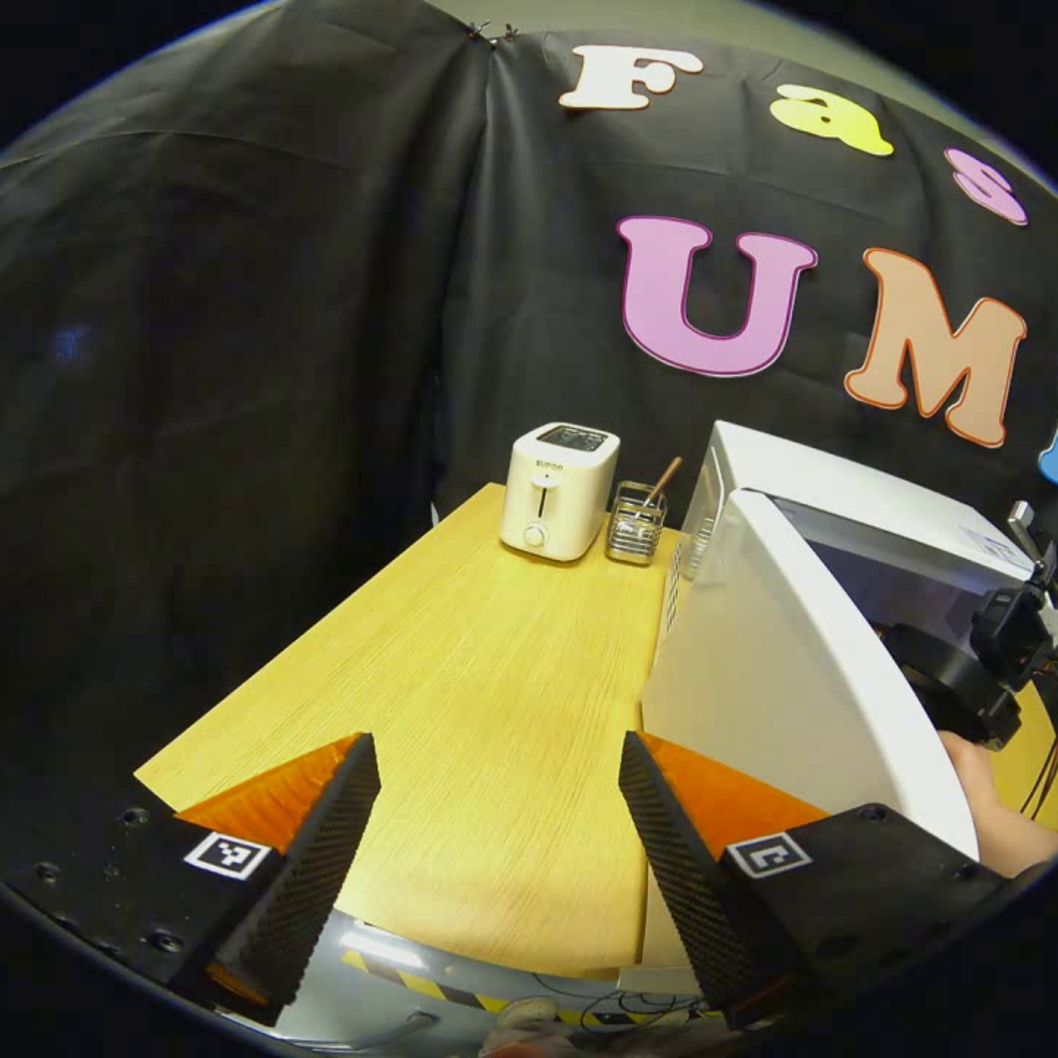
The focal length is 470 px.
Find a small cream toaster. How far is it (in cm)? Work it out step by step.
Position in the image: (559, 492)
Edge pixels: (506, 481), (606, 501)
Size in the image = sqrt((606 - 506)^2 + (501 - 481)^2) = 102 px
Real size: about 13.6 cm
Distance from the camera = focal length * real size / size in the image = 470 * 13.6 / 102 = 62.7 cm
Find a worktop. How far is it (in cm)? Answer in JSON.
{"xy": [473, 706], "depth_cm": 39.3}
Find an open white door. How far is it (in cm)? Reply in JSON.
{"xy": [791, 691], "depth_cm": 17.5}
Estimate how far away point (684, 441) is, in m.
0.758
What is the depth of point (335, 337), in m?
0.554
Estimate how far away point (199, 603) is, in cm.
47.7
